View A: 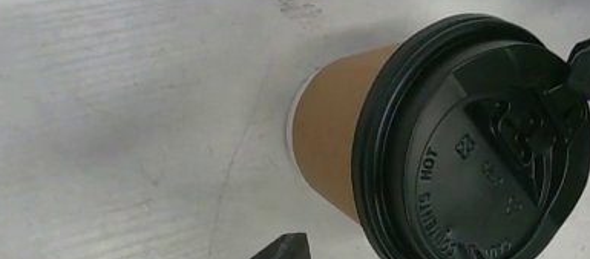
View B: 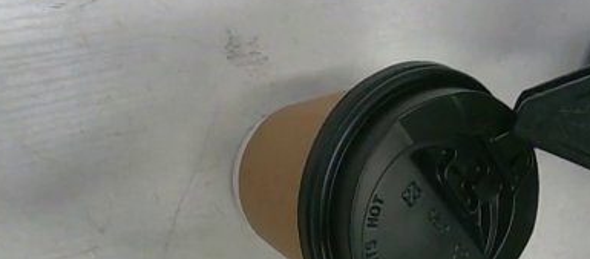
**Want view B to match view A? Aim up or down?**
Down

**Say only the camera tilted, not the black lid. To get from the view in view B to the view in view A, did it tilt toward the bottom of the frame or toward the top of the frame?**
Toward the bottom of the frame

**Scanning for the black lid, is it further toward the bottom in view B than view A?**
Yes

